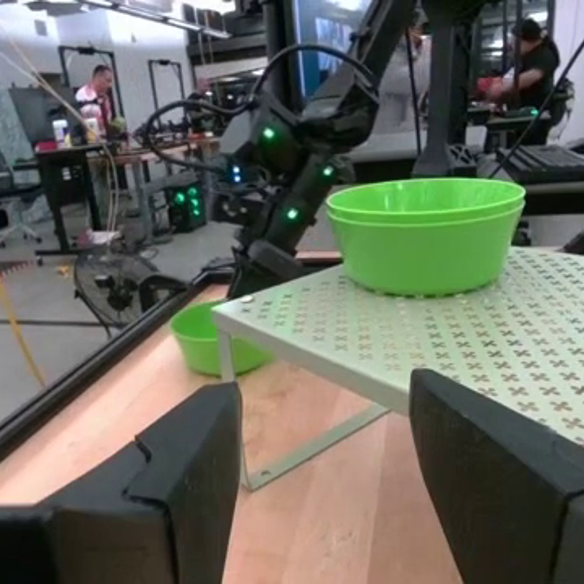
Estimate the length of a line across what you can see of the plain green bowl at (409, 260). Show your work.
True span ≈ 9.4 cm
Opposite edges: (343, 257), (508, 248)
Span in the image = √((508 − 343)² + (257 − 248)²) = 165 px
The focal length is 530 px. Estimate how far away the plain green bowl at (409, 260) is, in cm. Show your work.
Distance = focal length × true span ÷ span in the image = 530 × 9.4 ÷ 165 = 30.2 cm
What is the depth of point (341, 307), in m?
0.302
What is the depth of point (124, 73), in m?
5.025
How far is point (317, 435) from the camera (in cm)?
41.0
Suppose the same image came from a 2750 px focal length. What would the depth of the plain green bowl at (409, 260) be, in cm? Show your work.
Distance = focal length × true span ÷ span in the image = 2750 × 9.4 ÷ 165 = 156.7 cm
